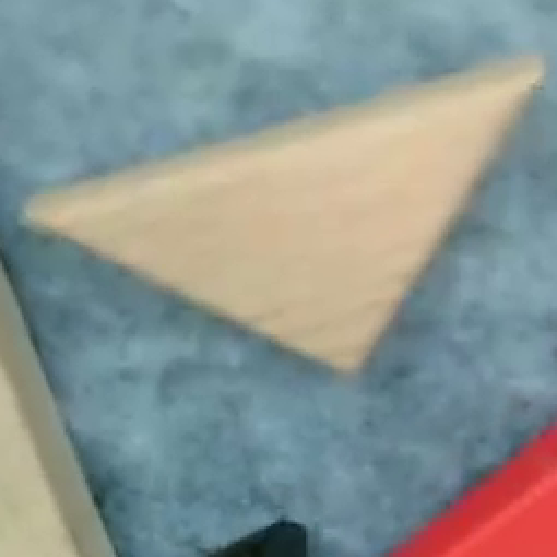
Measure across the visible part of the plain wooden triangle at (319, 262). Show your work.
Real size ≈ 2.4 cm
Endpoints: (279, 125), (351, 370)
Size in the image = √((351 - 279)² + (370 - 125)²) = 255 px
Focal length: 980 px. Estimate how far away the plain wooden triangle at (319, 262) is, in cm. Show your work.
Depth = focal length · real size / size in the image = 980 · 2.4 / 255 = 9.2 cm
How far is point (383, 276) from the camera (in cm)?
9.0
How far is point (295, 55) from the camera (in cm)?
9.1
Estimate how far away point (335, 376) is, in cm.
10.5
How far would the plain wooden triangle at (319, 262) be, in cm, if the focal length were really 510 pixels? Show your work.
Depth = focal length · real size / size in the image = 510 · 2.4 / 255 = 4.8 cm
